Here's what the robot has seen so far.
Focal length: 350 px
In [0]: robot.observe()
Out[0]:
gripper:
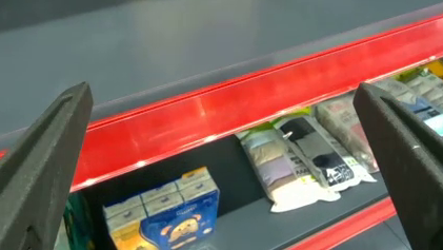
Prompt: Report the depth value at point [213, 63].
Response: approx. 25.9 centimetres

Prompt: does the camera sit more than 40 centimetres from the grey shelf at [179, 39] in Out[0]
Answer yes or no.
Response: no

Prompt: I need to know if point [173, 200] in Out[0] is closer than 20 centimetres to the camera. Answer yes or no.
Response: no

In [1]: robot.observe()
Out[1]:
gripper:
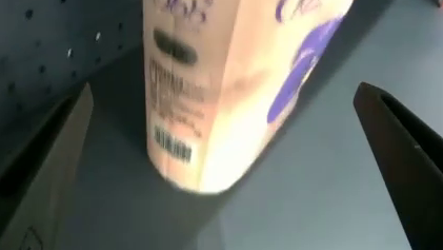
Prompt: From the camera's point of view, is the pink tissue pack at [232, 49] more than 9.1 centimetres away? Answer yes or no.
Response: yes

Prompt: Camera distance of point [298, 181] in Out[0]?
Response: approx. 63.8 centimetres

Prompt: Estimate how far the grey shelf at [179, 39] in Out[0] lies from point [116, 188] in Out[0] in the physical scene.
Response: approx. 41.3 centimetres

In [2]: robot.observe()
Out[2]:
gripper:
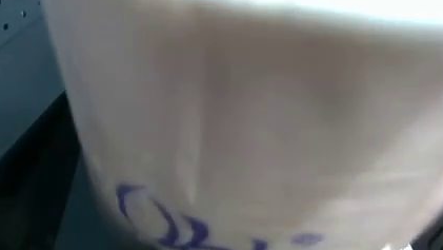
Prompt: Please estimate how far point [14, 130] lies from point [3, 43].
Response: approx. 9.2 centimetres

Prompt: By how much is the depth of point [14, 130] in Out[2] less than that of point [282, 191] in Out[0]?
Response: 38.2 centimetres

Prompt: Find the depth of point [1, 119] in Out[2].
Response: approx. 24.8 centimetres

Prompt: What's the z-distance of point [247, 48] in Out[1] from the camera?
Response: approx. 13.8 centimetres

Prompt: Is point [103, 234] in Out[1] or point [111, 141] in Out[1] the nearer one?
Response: point [103, 234] in Out[1]

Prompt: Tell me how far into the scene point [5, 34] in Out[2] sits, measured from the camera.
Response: approx. 28.5 centimetres

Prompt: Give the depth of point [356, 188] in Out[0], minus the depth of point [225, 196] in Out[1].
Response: 41.7 centimetres

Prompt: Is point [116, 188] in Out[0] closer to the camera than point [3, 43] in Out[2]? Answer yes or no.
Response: no

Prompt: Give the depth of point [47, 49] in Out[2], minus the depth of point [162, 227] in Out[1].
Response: 8.1 centimetres

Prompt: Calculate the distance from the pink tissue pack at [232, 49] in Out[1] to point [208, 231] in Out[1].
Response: approx. 14.0 centimetres

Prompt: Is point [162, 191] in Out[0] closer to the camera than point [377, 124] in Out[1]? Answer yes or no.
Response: no

